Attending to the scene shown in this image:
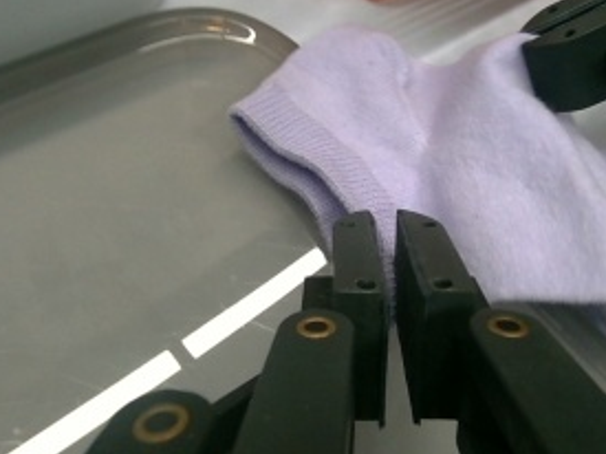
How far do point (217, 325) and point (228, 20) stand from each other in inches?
3.91

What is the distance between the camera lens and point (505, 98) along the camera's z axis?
0.107 metres

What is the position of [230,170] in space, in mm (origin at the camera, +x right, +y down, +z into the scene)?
(-19, -15, 127)

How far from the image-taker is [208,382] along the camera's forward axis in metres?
0.100

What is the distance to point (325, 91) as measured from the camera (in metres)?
0.119

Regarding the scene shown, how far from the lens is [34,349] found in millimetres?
99

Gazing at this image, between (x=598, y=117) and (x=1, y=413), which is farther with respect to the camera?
(x=598, y=117)

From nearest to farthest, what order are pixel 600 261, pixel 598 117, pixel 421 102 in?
1. pixel 600 261
2. pixel 421 102
3. pixel 598 117

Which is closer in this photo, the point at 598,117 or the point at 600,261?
the point at 600,261

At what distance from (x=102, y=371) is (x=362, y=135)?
0.076 metres

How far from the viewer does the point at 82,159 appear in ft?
0.403

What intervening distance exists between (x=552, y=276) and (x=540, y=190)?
0.064 feet

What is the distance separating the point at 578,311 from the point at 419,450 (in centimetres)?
4.8

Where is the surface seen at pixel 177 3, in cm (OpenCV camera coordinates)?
(-4.1, -7.3, 15.8)

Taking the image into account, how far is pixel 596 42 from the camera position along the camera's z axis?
0.103 meters

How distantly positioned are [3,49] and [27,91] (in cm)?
1.1

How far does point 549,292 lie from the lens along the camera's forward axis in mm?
89

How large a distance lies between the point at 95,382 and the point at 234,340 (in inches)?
1.10

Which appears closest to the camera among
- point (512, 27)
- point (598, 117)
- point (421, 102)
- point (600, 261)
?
point (600, 261)

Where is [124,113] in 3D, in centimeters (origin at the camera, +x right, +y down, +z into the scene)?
(-4.8, -3.1, 13.2)

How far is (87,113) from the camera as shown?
0.426 feet

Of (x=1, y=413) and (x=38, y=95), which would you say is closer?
(x=1, y=413)

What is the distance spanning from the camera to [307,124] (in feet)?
0.370
